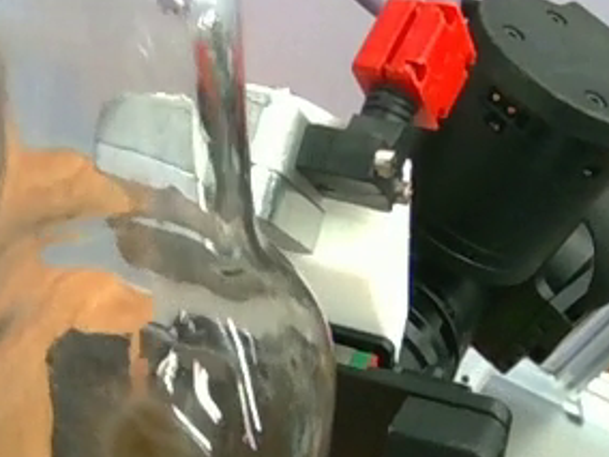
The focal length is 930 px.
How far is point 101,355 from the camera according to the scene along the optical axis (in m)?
0.106

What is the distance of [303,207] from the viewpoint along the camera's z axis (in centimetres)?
18.3

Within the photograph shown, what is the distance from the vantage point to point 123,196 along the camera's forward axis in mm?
103

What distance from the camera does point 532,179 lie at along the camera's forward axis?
0.244m

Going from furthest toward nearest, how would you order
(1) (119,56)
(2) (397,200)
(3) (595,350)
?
(3) (595,350), (2) (397,200), (1) (119,56)

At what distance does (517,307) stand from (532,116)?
4.03 inches

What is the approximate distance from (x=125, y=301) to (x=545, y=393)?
0.855m

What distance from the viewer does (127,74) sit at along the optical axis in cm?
10.1

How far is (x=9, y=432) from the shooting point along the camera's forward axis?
0.107 metres

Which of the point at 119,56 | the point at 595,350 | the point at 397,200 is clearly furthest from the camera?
the point at 595,350

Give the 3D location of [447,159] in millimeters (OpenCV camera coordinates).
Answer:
(36, -17, 249)

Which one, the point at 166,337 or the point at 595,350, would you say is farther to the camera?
the point at 595,350

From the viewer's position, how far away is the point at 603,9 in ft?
2.525

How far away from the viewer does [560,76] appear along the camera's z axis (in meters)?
0.240

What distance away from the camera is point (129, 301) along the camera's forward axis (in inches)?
4.17

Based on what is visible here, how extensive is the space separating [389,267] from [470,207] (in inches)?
2.50

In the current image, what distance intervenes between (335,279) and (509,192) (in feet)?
0.245

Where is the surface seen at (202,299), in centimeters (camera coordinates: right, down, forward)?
(-1.2, 0.8, 11.0)

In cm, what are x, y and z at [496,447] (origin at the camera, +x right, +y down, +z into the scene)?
(3.8, 4.4, 18.6)

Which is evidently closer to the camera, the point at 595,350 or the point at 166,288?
the point at 166,288

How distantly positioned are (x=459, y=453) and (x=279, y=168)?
66mm

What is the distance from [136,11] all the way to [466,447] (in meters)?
0.116
